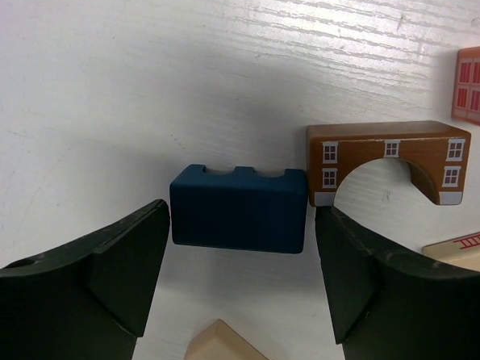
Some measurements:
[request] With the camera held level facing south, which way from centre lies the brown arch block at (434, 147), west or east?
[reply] west
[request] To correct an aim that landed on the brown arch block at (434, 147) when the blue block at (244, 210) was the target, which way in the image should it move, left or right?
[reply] left
